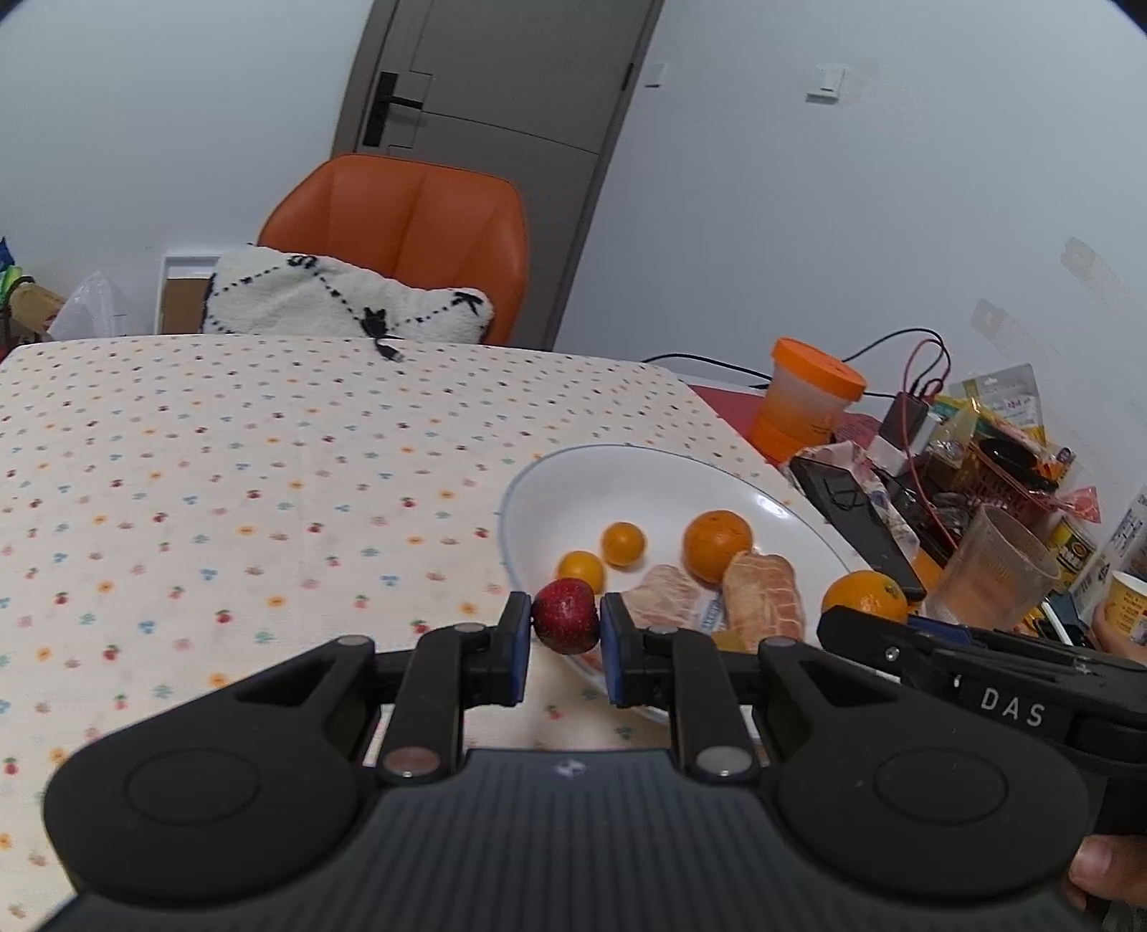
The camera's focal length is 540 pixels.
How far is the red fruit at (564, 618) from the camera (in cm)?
15.8
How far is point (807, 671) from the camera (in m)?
0.088
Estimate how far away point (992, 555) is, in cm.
27.7
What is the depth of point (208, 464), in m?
0.260
